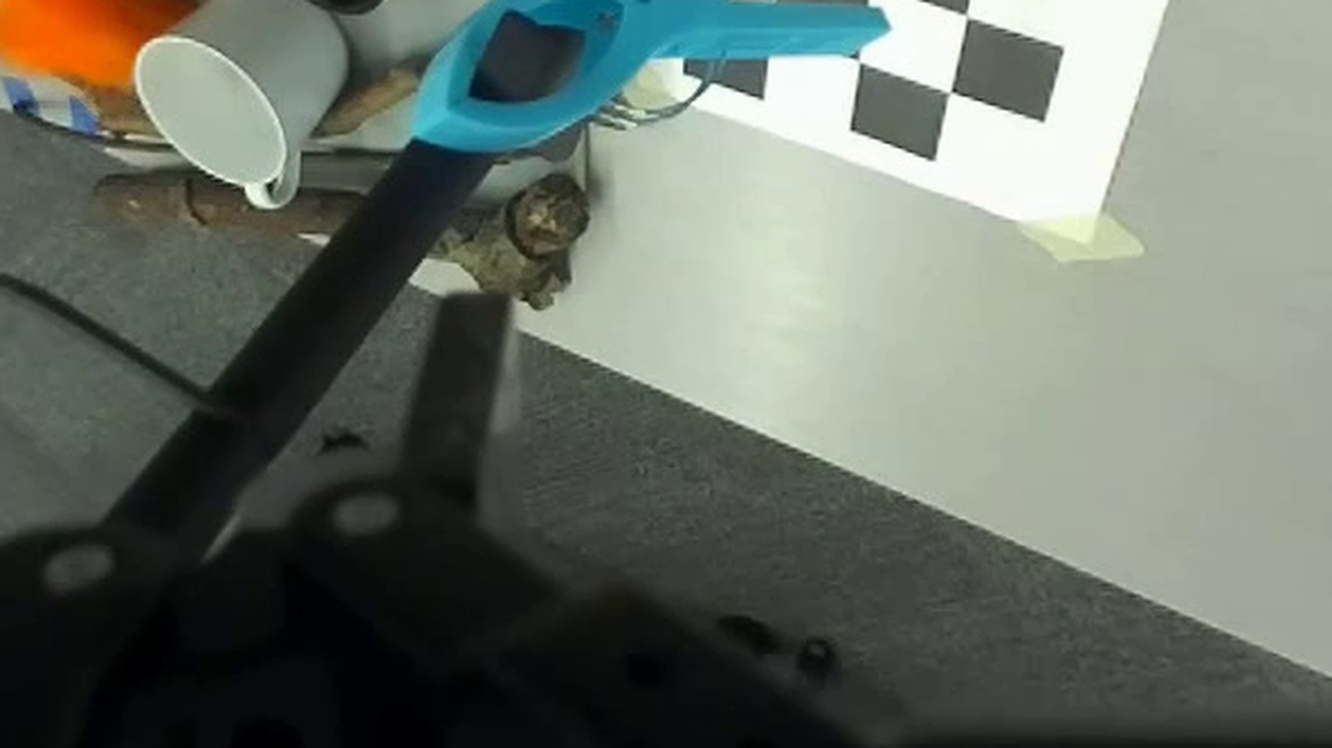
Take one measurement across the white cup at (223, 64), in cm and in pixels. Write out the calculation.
Physical size ≈ 8.2 cm
Endpoints: (172, 30), (314, 124)
Size in the image = √((314 − 172)² + (124 − 30)²) = 170 px
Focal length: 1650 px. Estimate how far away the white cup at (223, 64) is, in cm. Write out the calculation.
Depth = focal length × physical size ÷ size in the image = 1650 × 8.2 ÷ 170 = 79.6 cm
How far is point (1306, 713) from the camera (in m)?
2.084
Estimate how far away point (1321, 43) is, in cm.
60.4
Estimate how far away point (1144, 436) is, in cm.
77.1
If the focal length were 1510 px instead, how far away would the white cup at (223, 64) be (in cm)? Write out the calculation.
Depth = focal length × physical size ÷ size in the image = 1510 × 8.2 ÷ 170 = 72.8 cm
